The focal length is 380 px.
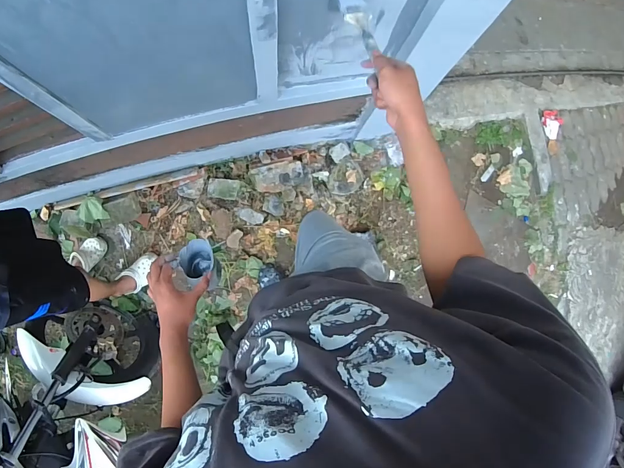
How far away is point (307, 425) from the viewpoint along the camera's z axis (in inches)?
10.46

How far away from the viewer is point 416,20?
2.268 ft

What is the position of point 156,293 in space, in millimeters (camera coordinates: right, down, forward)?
(-273, 110, 624)

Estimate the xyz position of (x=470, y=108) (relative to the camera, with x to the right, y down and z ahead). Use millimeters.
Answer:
(760, -560, 1563)

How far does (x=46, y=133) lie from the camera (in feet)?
2.677

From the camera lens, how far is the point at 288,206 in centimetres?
148.9

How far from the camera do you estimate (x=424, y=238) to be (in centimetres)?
48.3

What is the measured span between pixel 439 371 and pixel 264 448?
0.461ft

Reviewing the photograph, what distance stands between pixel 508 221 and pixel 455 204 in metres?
1.499

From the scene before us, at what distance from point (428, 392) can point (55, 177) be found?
143.1 centimetres

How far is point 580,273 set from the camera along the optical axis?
173.0cm

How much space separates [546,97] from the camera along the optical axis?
1.654 metres

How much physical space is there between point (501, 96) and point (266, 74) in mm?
1360

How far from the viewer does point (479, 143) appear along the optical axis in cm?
165.7

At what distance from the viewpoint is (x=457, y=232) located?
45.8 centimetres

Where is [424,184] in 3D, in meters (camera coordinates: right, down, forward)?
(0.150, -0.062, 0.474)
